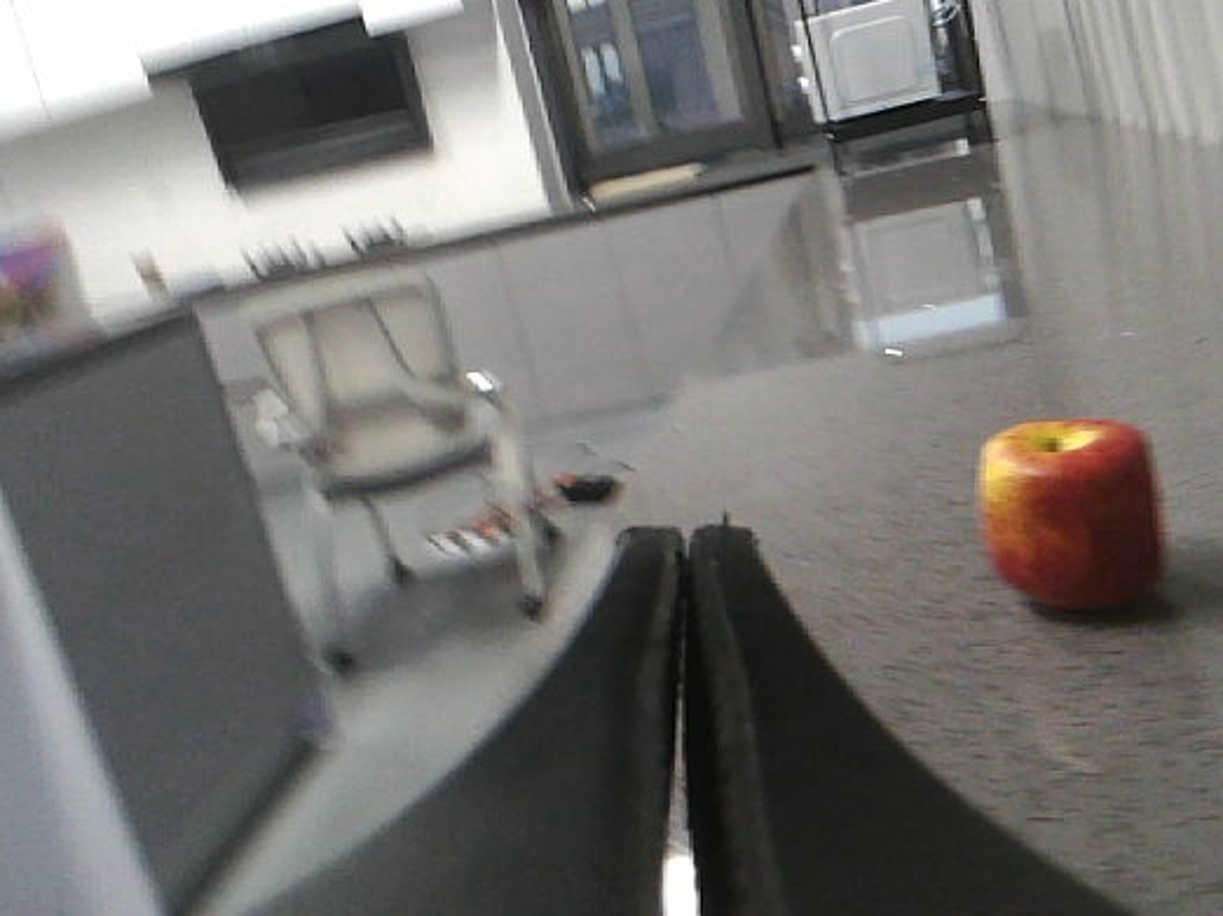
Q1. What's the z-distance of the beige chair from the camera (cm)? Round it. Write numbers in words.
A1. two hundred seventy-two centimetres

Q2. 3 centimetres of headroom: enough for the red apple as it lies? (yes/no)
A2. no

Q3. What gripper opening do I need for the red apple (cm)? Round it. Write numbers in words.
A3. six centimetres

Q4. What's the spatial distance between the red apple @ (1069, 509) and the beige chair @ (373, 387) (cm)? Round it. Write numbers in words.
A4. two hundred forty-seven centimetres

